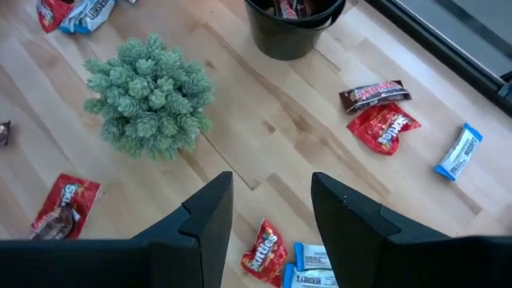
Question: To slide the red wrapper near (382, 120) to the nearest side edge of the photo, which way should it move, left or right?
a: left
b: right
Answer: b

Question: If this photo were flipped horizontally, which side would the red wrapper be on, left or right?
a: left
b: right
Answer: a

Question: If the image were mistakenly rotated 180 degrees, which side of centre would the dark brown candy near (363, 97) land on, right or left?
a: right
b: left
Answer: b

